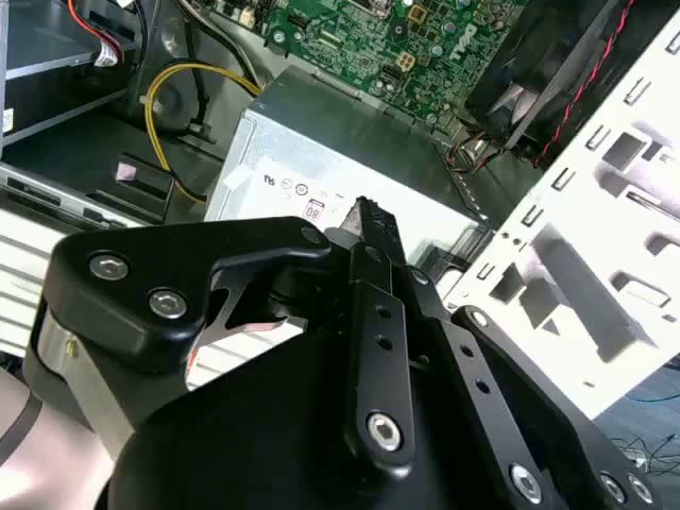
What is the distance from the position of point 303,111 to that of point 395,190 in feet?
0.240

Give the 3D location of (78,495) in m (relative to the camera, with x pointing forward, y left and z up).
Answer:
(0.379, 0.237, -0.222)

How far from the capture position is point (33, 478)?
0.369m

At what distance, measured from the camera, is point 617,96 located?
174 mm

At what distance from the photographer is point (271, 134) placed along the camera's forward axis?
0.204 m

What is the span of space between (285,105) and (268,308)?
0.502 feet

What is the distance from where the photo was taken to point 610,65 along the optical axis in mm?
175

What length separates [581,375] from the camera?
0.501 meters

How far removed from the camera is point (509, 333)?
46.8cm

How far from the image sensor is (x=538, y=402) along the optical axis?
9.8cm

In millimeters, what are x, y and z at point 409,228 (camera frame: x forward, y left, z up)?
(228, -38, 12)

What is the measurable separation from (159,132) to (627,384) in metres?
0.587

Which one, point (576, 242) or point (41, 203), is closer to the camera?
point (41, 203)

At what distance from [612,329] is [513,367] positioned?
0.826 ft

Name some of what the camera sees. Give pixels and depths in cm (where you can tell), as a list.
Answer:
- labelled power supply (351, 158): 21.1 cm
- yellow cable (150, 109)

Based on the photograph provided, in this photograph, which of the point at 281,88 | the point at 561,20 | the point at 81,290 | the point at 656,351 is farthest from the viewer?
the point at 656,351

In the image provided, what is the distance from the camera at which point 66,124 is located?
293 mm

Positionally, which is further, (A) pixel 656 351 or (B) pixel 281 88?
(A) pixel 656 351
